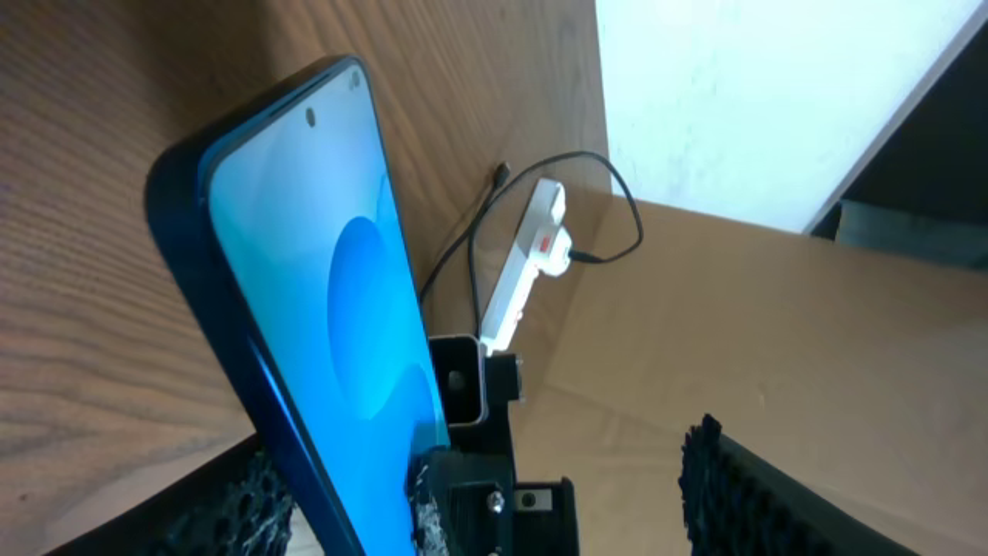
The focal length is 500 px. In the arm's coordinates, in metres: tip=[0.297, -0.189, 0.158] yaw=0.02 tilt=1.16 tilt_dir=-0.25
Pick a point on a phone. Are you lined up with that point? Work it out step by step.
Phone: at (272, 210)
Going straight down, the gripper lands at: (373, 406)
Offset right in the picture ≈ -0.006 m
Offset up in the picture ≈ 0.050 m
Picture right, in the arm's axes = (cos(yaw), sin(yaw)) = (cos(0.02), sin(0.02)) = (1.000, 0.020)
Picture up, in the arm's axes = (-sin(yaw), cos(yaw)) = (-0.020, 1.000)
Move = offset right × picture right + offset up × picture up = -0.006 × (1.000, 0.020) + 0.050 × (-0.020, 1.000) = (-0.007, 0.050) m
Target = tip + move = (0.297, -0.189) + (-0.007, 0.050) = (0.290, -0.139) m
Length of the move = √((-0.007)² + 0.050²) = 0.050 m
Lined up (within 0.02 m)? 0.050 ≥ 0.02, so no
